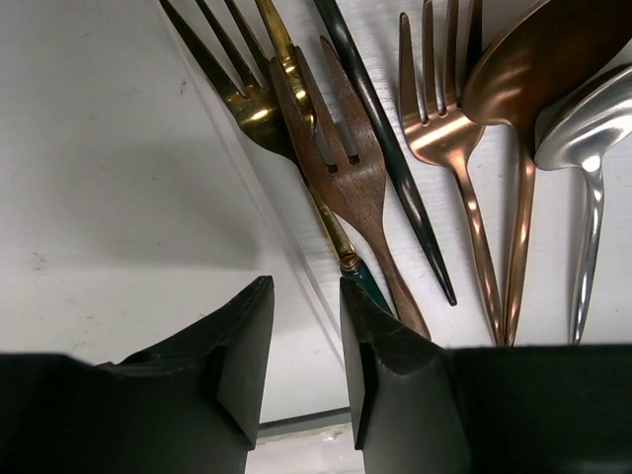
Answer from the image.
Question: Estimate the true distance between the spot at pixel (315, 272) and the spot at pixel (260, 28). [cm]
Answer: 9.5

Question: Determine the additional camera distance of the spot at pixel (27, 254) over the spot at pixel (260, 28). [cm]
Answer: 3.4

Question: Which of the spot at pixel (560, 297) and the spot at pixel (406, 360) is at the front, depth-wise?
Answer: spot at pixel (406, 360)

